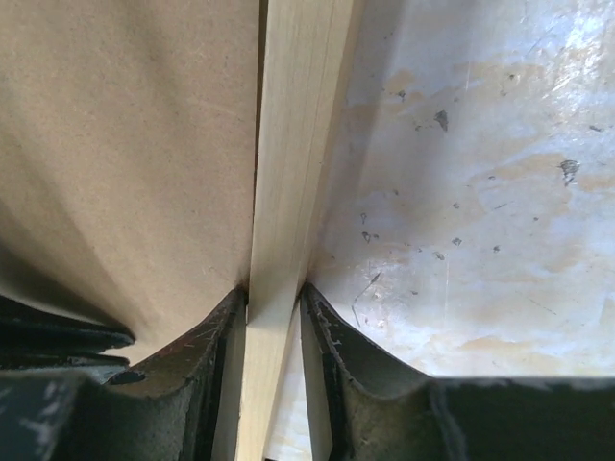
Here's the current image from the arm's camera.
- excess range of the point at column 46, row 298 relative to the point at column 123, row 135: 0.080 meters.
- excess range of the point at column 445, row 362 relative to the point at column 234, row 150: 0.046 meters.
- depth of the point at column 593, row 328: 0.124 meters.
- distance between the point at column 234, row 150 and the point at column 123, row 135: 0.034 meters.
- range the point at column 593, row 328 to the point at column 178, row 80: 0.135 meters.
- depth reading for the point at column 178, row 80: 0.100 meters.
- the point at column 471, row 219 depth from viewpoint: 0.110 meters.
